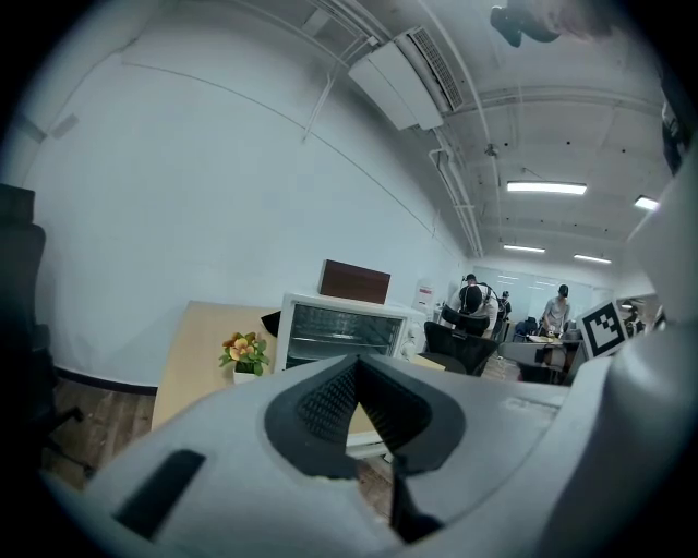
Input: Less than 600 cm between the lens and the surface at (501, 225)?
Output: Yes
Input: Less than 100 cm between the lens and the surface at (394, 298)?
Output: No
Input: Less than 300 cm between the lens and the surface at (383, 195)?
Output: Yes
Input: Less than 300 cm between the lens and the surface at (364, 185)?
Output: Yes
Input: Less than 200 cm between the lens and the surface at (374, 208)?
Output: Yes
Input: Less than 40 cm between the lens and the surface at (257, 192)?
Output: No
